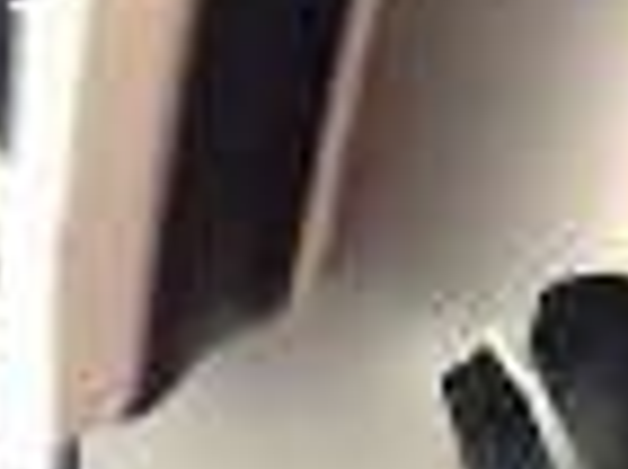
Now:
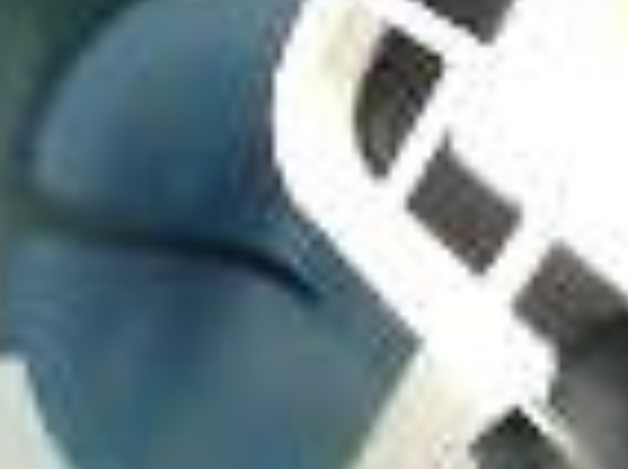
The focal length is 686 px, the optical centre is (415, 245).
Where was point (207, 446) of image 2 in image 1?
out of view
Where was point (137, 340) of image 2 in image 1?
hidden
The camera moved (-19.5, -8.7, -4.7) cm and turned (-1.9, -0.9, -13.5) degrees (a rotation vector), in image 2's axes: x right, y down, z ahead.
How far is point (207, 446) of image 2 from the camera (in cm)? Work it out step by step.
In image 1: out of view, so can't triangulate
Estimated depth ≈ 108.8 cm
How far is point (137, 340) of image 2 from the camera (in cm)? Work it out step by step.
In image 1: hidden, so can't triangulate
Estimated depth ≈ 113.4 cm
